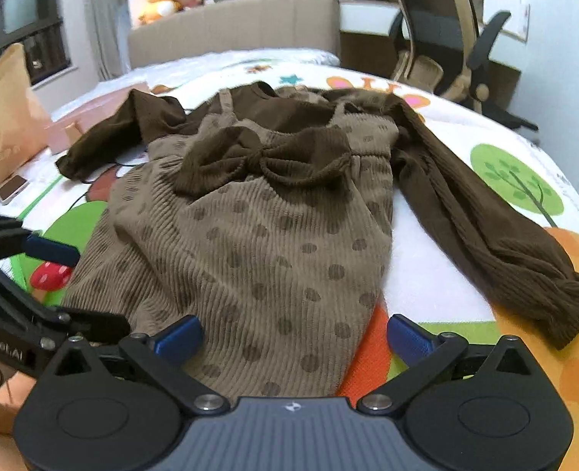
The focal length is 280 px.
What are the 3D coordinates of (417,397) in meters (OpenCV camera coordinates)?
(0.029, 0.037, 0.053)

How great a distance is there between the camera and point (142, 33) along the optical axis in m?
1.35

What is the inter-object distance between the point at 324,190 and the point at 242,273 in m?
0.07

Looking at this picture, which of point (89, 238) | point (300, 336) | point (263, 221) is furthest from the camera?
point (89, 238)

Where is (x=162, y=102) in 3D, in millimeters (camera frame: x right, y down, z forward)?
(-157, -167, 302)

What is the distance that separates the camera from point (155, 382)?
0.203 ft

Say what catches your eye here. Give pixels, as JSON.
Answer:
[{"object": "paper bag", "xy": [6, 118]}]

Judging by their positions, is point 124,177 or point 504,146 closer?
point 124,177

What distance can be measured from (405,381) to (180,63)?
158.1 centimetres

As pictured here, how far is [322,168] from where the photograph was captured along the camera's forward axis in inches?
7.42

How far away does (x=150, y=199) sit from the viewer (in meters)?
0.17

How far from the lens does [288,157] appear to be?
199 millimetres

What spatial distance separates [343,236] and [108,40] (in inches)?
113.29

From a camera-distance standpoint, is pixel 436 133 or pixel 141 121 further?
pixel 436 133

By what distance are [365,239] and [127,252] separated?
156 millimetres

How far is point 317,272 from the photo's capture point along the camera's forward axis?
0.15 metres

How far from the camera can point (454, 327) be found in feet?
0.46

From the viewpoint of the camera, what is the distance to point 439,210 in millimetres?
202
